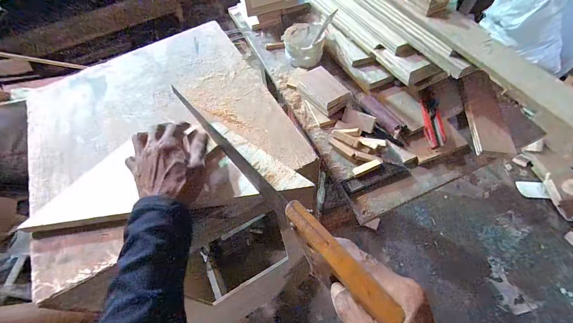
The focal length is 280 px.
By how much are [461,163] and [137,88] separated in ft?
1.975

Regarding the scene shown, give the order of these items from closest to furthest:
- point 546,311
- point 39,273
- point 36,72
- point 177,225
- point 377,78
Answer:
point 177,225, point 39,273, point 377,78, point 546,311, point 36,72

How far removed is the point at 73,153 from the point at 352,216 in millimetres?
465

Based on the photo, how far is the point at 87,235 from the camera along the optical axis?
1.192 feet

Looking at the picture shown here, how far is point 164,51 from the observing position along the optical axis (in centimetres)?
57.1

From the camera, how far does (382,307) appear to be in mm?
223

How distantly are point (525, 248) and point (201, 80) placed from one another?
1526 millimetres

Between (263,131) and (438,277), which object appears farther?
(438,277)

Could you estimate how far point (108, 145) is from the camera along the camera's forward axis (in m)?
0.454

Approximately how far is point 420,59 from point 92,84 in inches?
24.11

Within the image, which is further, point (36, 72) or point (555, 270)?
point (36, 72)

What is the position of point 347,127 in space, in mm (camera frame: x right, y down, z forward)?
(115, -65, 521)

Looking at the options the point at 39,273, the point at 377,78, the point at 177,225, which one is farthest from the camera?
the point at 377,78

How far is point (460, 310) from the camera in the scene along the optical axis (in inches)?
45.28

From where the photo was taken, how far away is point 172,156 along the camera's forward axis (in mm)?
335

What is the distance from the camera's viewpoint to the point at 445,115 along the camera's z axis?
52.7 centimetres

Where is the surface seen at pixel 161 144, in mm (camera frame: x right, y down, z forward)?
(-152, -20, 334)

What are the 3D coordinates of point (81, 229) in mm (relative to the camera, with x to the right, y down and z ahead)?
(-272, 91, 366)

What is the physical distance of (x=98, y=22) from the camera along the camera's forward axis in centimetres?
219.5

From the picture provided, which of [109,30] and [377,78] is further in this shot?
[109,30]

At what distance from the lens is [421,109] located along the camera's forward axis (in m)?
0.516

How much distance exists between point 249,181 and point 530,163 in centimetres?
166.8

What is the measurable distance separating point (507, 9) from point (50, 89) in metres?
1.935
